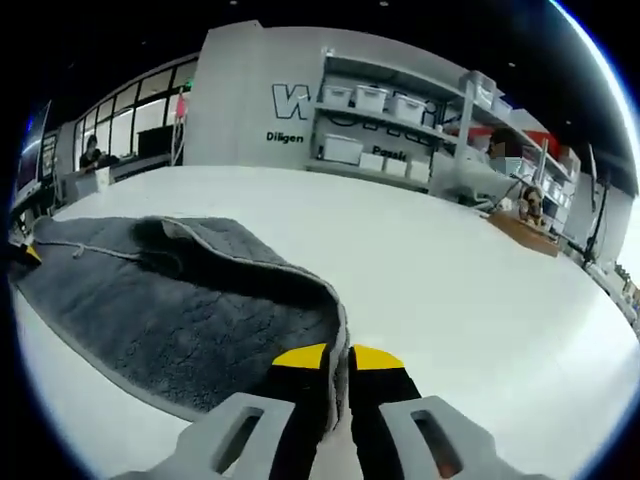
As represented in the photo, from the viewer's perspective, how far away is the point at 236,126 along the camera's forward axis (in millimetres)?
2090

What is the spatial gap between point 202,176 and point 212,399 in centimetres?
70.4

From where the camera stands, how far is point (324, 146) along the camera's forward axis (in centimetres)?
200.1

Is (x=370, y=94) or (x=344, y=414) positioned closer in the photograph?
(x=344, y=414)

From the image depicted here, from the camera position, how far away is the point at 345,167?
199.5cm

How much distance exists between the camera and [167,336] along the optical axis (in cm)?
10.4

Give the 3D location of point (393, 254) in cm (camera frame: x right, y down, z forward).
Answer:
(8.5, 0.7, 28.4)

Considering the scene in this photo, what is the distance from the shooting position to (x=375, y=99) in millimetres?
1531

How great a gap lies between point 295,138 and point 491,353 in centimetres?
261.1

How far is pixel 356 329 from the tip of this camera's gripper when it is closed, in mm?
30

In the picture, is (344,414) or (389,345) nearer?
(344,414)

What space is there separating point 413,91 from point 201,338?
285.3 centimetres

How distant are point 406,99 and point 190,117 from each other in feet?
8.29

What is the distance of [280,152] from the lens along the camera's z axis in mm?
2324

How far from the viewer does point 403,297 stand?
7.88 inches

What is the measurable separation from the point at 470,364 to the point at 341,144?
217.2 cm

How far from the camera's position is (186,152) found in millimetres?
2081

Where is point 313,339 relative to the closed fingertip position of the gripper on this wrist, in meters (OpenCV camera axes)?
(-0.023, 0.004, 0.004)

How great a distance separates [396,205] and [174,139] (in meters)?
2.75

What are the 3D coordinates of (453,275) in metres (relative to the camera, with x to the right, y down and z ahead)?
(0.168, 0.036, 0.256)

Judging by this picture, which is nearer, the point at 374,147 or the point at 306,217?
the point at 306,217

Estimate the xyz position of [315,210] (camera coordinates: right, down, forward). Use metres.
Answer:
(-0.030, -0.074, 0.398)

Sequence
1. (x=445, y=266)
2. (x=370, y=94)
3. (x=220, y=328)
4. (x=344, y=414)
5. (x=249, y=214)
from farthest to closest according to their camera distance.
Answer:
(x=370, y=94) > (x=249, y=214) > (x=445, y=266) > (x=220, y=328) > (x=344, y=414)

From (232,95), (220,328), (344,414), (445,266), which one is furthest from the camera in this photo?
(232,95)

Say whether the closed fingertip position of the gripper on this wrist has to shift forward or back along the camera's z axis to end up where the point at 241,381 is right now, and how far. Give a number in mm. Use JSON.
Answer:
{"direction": "back", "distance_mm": 32}

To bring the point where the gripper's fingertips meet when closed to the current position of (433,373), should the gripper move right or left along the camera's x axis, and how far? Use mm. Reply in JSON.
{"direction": "right", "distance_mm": 62}

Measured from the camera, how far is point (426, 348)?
14.3 centimetres
